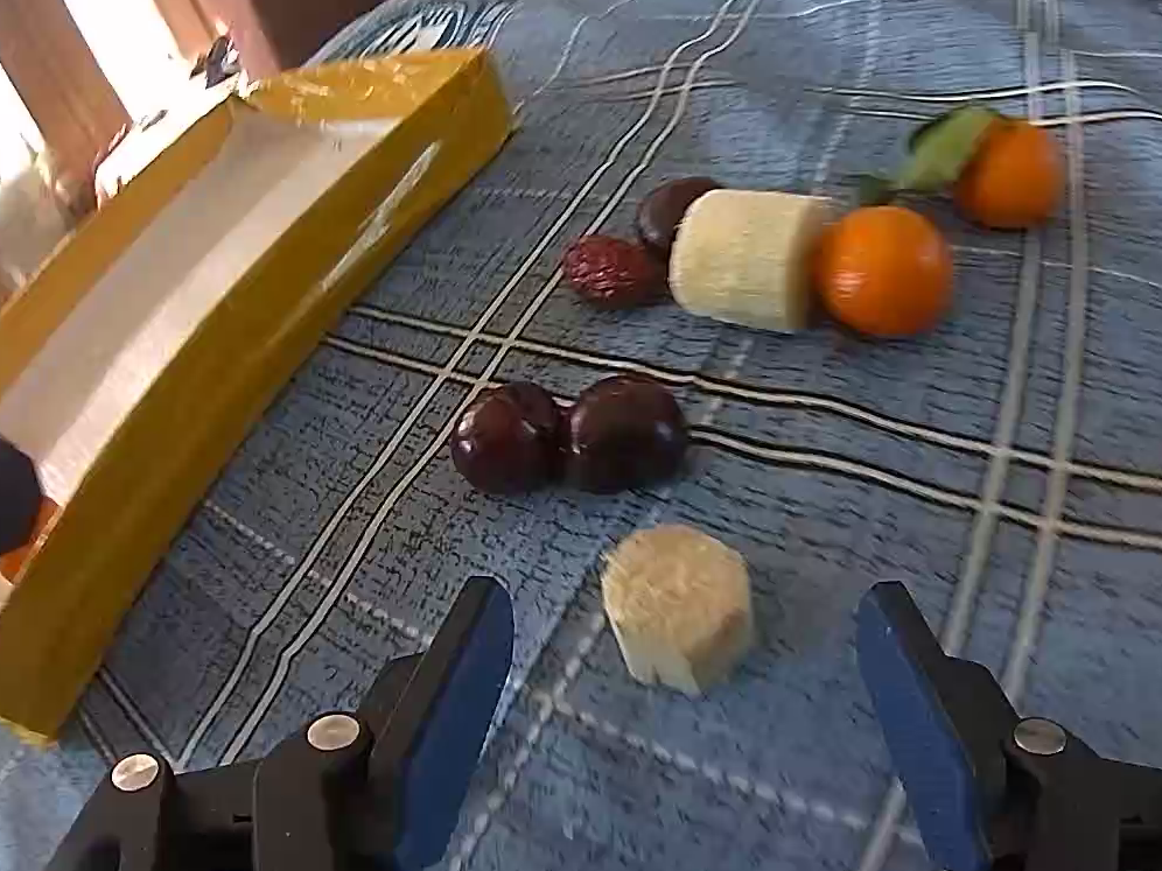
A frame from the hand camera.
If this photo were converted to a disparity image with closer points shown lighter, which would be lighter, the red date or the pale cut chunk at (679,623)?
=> the pale cut chunk
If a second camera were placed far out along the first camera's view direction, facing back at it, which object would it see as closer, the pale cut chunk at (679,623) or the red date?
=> the red date
